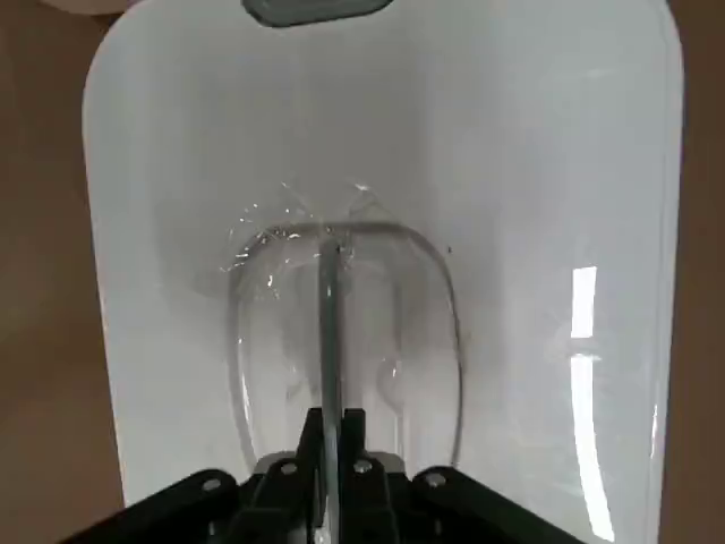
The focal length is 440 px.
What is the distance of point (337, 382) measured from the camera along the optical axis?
0.166m

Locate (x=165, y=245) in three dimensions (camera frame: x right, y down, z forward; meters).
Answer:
(-0.090, -0.013, 0.198)

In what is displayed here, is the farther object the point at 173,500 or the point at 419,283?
the point at 419,283

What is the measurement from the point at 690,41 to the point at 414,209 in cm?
10.8

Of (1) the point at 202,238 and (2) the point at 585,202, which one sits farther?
(1) the point at 202,238

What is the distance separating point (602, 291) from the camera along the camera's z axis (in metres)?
0.163

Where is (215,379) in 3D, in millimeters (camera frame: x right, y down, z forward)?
(-68, 48, 200)

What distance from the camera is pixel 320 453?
12.4cm

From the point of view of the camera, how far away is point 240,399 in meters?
0.198

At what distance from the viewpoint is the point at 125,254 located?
0.201 meters

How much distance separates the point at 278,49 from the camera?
0.575 ft

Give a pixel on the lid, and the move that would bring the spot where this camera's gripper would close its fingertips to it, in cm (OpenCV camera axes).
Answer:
(510, 136), offset (6.2, -10.5, 0.4)

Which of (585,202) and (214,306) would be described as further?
(214,306)

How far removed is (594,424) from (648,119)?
0.374ft

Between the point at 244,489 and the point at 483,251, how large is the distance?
4.50 inches

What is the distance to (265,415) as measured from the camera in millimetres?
197

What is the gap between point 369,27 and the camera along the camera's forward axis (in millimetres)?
165

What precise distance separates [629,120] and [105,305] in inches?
9.14
